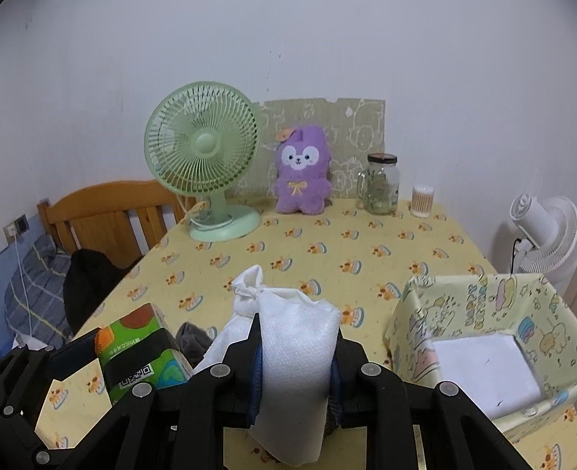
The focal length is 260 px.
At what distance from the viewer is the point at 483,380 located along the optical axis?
0.18 meters

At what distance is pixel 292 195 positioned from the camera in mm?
606

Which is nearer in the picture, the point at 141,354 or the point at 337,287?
the point at 141,354

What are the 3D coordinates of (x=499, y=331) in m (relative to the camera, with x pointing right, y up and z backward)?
(0.259, -0.112, -0.221)

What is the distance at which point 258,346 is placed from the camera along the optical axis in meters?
0.09

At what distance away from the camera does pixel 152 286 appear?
0.40 metres

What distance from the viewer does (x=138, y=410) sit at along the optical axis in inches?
2.01

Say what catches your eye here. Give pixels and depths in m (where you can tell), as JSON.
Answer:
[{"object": "patterned fabric bin", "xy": [484, 304], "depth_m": 0.210}, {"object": "purple plush", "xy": [302, 170], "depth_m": 0.589}, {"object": "green fan", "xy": [202, 166], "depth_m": 0.426}, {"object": "glass jar", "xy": [382, 185]}]

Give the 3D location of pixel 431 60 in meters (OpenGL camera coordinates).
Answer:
(0.370, 0.472, -0.491)

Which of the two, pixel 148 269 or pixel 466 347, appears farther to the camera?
pixel 148 269

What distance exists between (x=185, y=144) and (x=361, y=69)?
0.47 m

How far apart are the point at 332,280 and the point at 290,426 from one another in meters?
0.30

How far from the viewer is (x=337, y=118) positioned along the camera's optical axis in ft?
2.02

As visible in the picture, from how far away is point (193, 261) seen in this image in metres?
0.47

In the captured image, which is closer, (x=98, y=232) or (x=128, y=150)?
(x=128, y=150)

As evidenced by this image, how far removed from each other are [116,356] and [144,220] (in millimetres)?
800

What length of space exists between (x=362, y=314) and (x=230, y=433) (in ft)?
0.71

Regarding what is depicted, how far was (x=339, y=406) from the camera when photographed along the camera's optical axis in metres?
0.07
